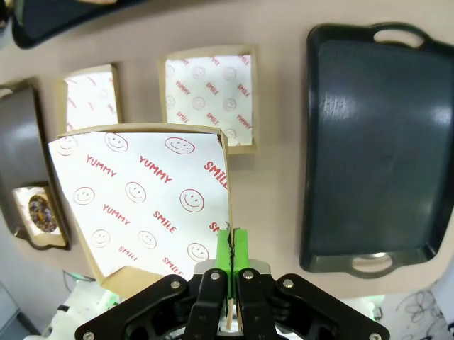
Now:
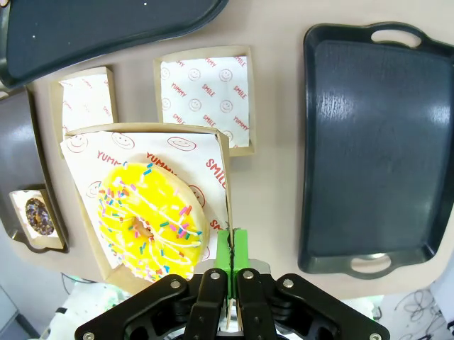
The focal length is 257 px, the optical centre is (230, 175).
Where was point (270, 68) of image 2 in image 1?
[274, 67]
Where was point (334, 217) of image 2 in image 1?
[336, 216]
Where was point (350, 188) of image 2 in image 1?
[352, 187]
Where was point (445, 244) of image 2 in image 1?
[446, 244]
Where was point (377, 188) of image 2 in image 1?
[379, 188]
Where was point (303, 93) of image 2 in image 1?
[306, 91]
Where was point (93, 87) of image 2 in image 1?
[97, 85]
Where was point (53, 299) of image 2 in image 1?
[55, 297]
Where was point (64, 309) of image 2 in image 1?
[66, 307]
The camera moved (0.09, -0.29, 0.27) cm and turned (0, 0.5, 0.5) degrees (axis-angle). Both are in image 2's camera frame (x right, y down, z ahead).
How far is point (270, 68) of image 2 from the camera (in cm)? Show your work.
Same point in image 1: (274, 67)
Lens distortion: too large to triangulate
Estimated depth ≈ 32.2 cm
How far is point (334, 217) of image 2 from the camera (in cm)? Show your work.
Same point in image 1: (336, 216)
Lens distortion: too large to triangulate
Estimated depth ≈ 38.8 cm
